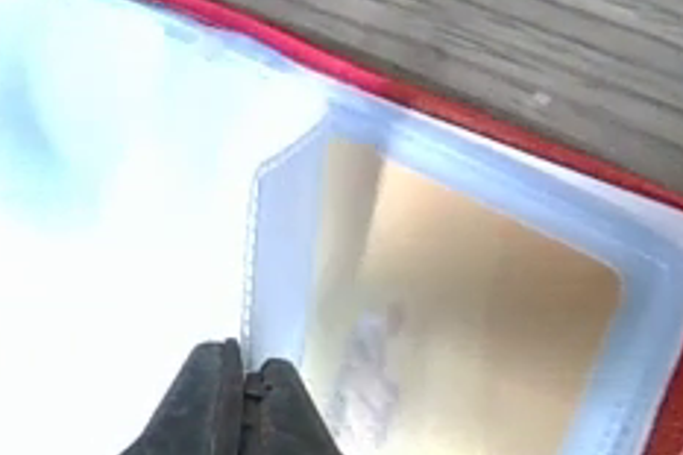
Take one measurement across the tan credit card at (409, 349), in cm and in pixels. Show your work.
Actual size ≈ 4.1 cm
Edge pixels: (315, 307), (569, 420)
Size in pixels = √((569 - 315)² + (420 - 307)²) = 278 px
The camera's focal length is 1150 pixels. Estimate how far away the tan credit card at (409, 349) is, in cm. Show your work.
Depth = focal length × actual size / size in pixels = 1150 × 4.1 / 278 = 17.0 cm
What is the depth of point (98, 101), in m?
0.194
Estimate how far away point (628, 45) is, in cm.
13.9
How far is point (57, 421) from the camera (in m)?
0.216
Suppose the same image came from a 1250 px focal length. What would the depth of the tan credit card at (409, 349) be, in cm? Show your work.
Depth = focal length × actual size / size in pixels = 1250 × 4.1 / 278 = 18.4 cm
